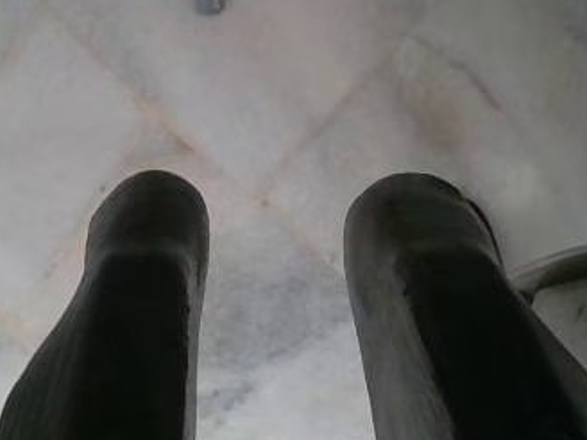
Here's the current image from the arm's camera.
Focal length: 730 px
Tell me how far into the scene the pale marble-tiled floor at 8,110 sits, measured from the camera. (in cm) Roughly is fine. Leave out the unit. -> 63
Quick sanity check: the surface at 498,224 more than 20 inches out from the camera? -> yes
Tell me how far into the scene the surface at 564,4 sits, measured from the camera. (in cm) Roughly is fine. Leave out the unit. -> 61
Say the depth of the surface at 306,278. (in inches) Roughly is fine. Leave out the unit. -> 25
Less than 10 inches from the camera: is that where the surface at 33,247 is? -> no
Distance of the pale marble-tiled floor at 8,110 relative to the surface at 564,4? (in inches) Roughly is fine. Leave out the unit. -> 19
